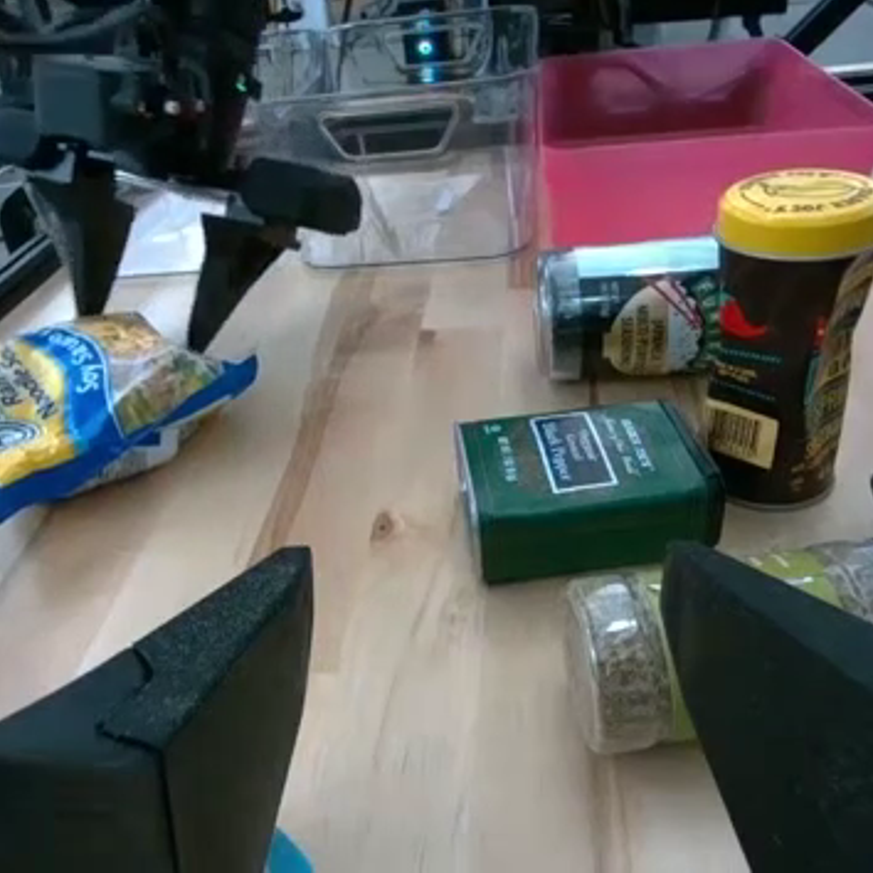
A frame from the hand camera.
Input: Which way should the wrist camera pan, left or right, to push the yellow-lidded jar out of the image soonest?
(A) left
(B) right
Output: A
Input: If the yellow-lidded jar were pushed a little toward the left edge of the frame, would it get farther from the centre?
(A) no
(B) yes
Output: A
